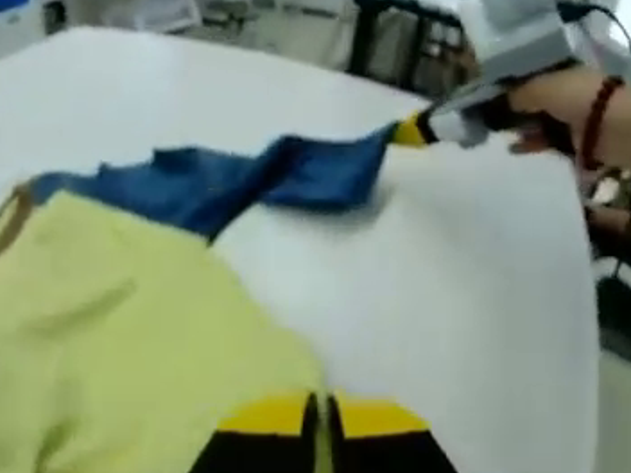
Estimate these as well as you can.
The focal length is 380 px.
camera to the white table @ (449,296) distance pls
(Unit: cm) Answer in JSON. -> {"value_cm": 26.7}
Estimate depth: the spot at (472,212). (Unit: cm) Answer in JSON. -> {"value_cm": 34.6}
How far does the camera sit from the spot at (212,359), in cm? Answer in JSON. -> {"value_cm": 20.8}
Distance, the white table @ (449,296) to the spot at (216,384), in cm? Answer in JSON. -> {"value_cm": 17.3}
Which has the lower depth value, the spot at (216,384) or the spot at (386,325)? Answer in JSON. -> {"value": "spot at (216,384)"}
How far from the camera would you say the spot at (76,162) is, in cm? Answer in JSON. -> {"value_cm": 33.6}
